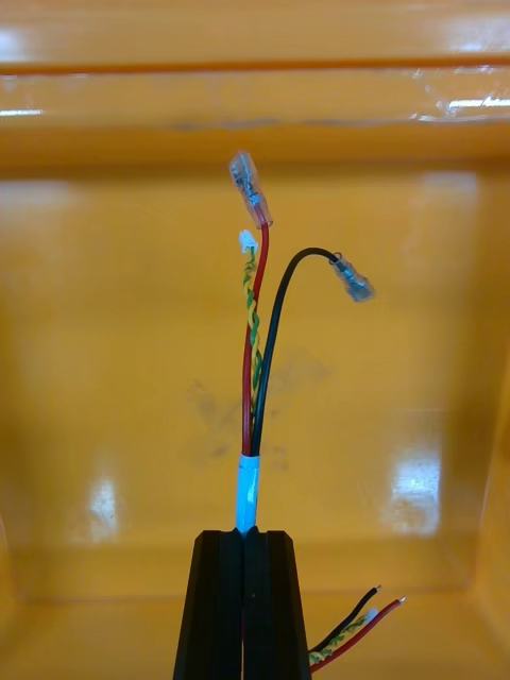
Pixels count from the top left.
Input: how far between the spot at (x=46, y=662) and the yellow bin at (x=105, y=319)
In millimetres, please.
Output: About 200 mm
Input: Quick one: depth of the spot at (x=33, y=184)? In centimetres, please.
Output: About 20.1 cm
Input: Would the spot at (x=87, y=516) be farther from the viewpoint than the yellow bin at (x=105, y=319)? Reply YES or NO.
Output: YES
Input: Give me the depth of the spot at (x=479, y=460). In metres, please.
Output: About 0.250 m
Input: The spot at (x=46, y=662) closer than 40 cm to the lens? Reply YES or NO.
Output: YES
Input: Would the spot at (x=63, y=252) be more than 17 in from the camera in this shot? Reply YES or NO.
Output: NO
